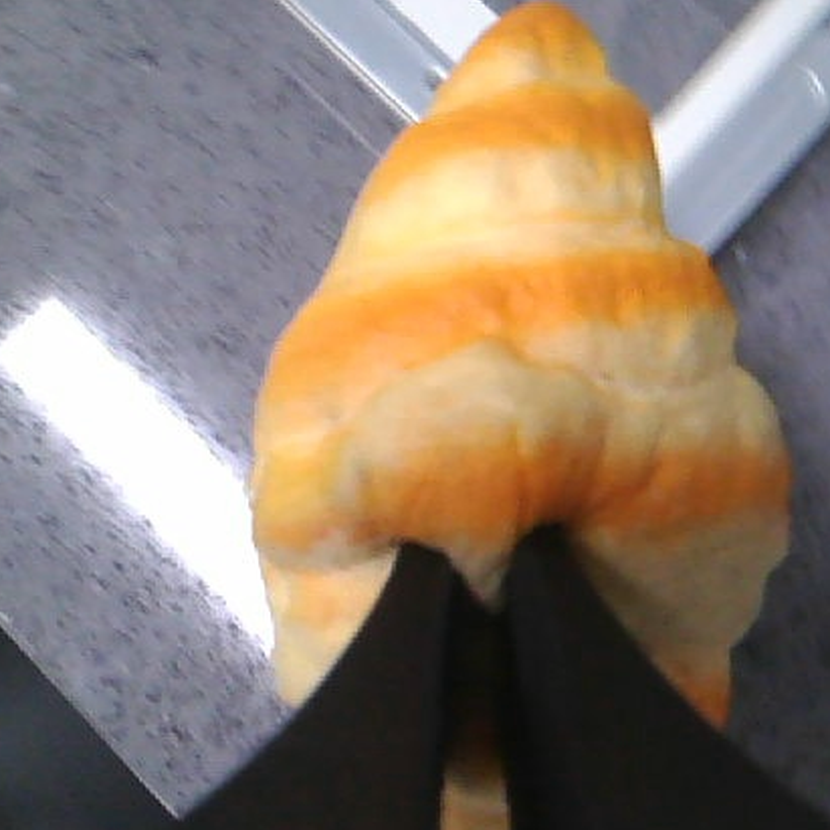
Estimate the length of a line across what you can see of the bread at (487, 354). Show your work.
Real size ~ 5.7 cm
Opposite edges: (277, 343), (739, 368)
Size in the image = sqrt((739 - 277)**2 + (368 - 343)**2) = 463 px
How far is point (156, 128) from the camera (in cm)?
31.6
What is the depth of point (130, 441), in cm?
29.2
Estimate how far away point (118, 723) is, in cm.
27.4
